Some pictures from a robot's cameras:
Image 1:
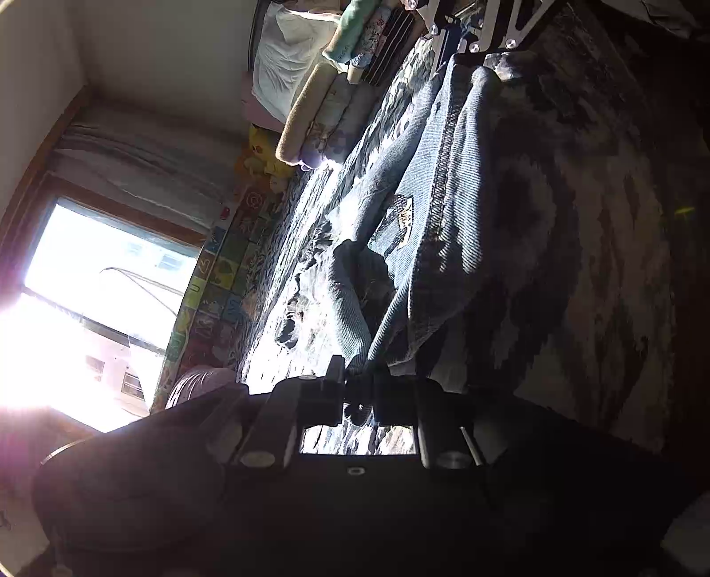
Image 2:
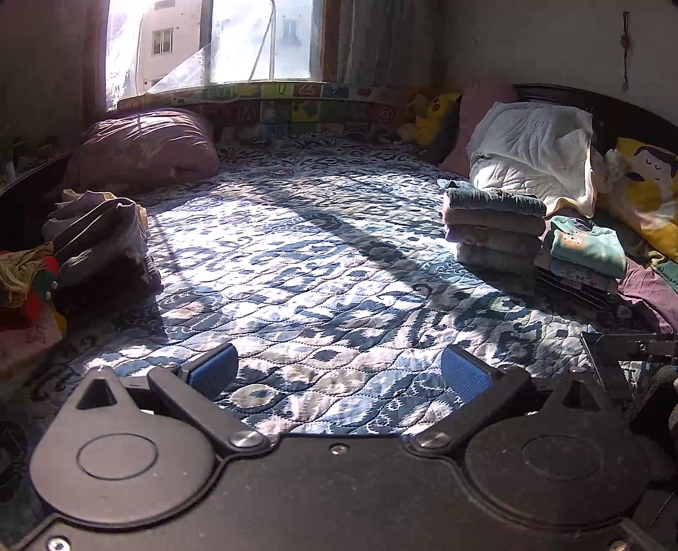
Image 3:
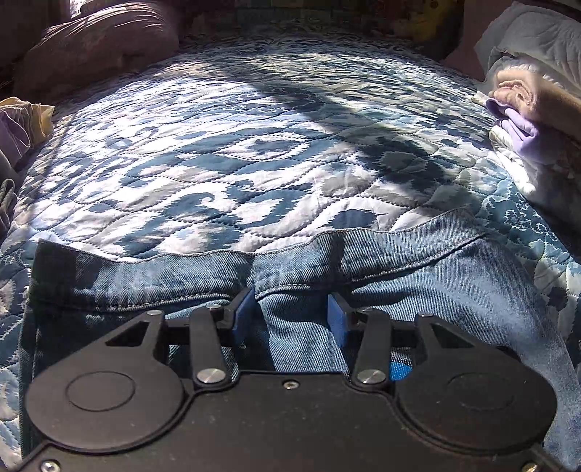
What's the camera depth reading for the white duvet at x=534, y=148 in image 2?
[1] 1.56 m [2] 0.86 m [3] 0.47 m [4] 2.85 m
2
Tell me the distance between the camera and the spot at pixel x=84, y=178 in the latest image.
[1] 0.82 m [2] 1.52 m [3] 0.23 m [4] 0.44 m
3
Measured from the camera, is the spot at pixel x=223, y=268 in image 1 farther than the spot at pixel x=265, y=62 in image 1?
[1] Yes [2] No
1
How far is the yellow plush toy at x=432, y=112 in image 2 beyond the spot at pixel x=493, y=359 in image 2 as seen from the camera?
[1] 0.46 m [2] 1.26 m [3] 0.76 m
2
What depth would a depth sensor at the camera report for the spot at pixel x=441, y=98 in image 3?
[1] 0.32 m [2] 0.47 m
2
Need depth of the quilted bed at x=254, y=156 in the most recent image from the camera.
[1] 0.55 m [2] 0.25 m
2
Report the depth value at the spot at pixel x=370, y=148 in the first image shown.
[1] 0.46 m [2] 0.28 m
1
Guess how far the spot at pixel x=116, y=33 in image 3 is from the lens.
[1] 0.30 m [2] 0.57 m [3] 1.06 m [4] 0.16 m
2
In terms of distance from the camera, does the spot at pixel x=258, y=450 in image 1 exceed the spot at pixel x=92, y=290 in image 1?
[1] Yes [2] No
2
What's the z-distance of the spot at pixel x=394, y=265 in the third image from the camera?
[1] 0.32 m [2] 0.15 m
2
